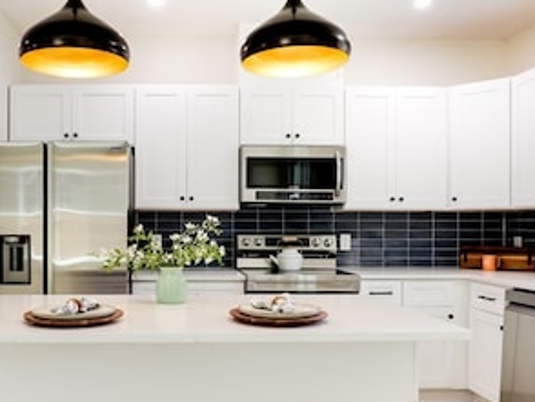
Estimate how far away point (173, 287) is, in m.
2.410
